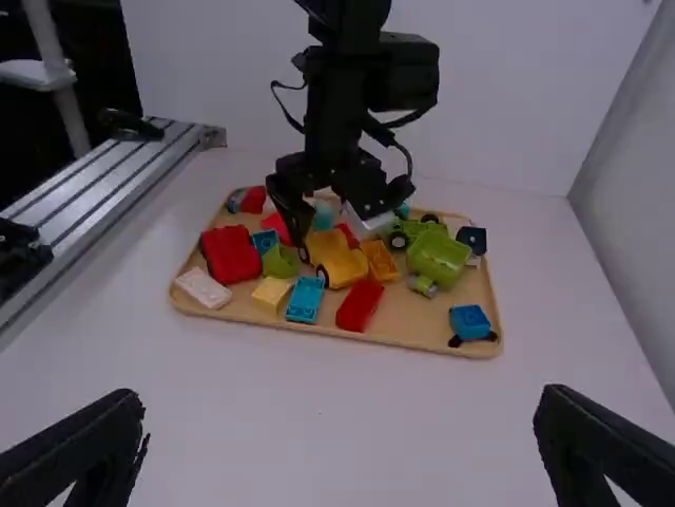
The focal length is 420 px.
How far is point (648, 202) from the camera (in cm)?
54.1
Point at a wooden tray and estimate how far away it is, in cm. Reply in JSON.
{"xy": [411, 321], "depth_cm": 47.1}
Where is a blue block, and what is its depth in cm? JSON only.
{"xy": [469, 322], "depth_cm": 44.3}
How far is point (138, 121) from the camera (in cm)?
68.9
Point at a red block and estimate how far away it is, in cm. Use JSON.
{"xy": [357, 308], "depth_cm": 44.9}
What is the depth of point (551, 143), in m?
0.677
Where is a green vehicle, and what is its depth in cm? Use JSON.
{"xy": [437, 258], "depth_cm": 50.6}
